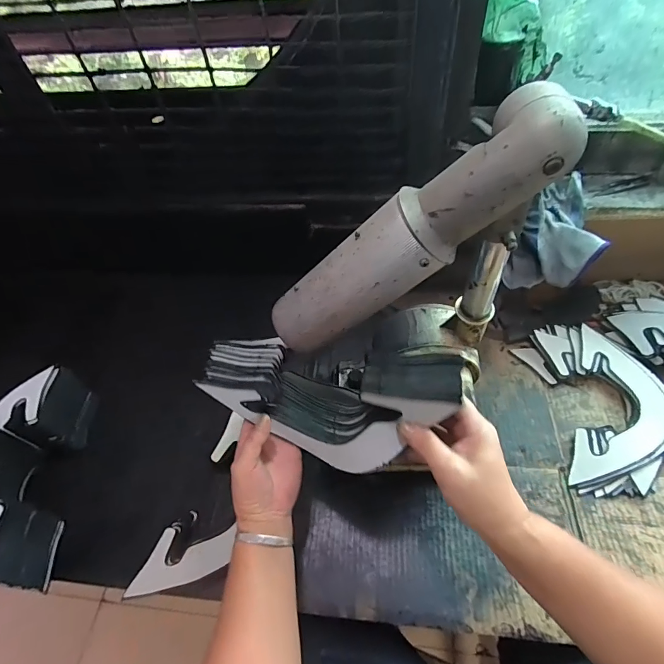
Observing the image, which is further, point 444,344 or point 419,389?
point 444,344

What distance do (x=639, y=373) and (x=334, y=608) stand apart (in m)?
0.545

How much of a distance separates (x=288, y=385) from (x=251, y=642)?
233mm

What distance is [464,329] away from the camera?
0.424 m

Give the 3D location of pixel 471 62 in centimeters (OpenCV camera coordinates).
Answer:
(17.7, -33.9, 48.6)

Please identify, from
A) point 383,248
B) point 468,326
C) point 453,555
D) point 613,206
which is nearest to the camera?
point 383,248

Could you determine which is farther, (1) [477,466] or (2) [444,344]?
(2) [444,344]

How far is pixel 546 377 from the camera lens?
61.5cm

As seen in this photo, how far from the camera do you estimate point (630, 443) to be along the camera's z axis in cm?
52.1

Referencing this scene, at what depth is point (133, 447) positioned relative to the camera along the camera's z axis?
592mm

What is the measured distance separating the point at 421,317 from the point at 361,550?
321mm

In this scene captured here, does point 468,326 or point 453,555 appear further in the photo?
point 453,555

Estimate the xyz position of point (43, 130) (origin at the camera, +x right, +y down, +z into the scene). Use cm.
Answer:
(-44.1, -30.7, 59.7)

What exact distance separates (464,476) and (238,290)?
49.9cm

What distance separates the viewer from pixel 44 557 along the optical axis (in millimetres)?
519

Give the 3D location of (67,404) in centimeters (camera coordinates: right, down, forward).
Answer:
(-40.0, 11.1, 58.9)

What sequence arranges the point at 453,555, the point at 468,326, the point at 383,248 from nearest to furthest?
the point at 383,248 < the point at 468,326 < the point at 453,555

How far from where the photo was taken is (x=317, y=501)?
54.3cm

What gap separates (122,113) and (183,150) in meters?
0.090

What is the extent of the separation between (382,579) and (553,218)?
0.550m

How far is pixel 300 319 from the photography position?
1.126ft

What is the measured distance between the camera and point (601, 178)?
0.653m

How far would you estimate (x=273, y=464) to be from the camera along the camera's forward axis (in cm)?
42.9
